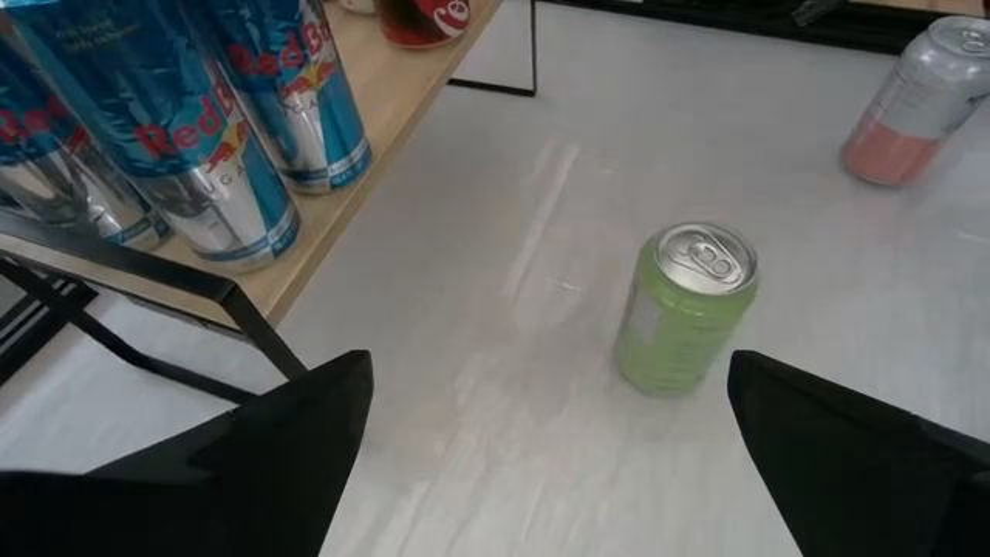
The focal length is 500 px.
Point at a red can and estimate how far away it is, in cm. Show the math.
Pixel: (421, 33)
Edge pixels: (381, 23), (467, 23)
Apparent span = 467 − 381 = 86 px
Real span ≈ 5.5 cm
Depth = focal length × real span ÷ apparent span = 500 × 5.5 ÷ 86 = 32.0 cm
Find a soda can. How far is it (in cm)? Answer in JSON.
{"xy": [129, 67], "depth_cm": 15.7}
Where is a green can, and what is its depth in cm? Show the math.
Pixel: (692, 293)
Edge pixels: (630, 296), (738, 323)
Apparent span = √((738 − 630)² + (323 − 296)²) = 111 px
Real span ≈ 6.0 cm
Depth = focal length × real span ÷ apparent span = 500 × 6.0 ÷ 111 = 27.0 cm
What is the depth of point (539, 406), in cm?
34.8
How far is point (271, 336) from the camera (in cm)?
22.9
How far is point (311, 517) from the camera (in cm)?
8.1
